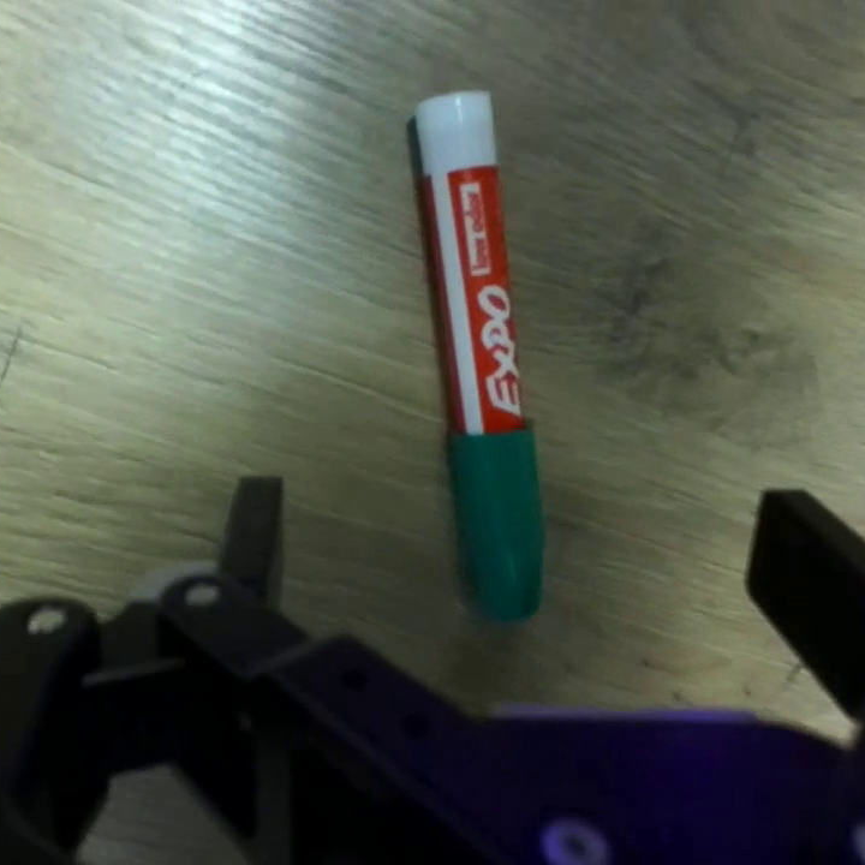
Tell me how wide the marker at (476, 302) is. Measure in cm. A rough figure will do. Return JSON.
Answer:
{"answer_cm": 2}
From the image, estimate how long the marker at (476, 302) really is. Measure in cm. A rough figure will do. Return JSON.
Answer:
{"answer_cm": 13}
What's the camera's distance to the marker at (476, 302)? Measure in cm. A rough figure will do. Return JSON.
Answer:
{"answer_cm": 21}
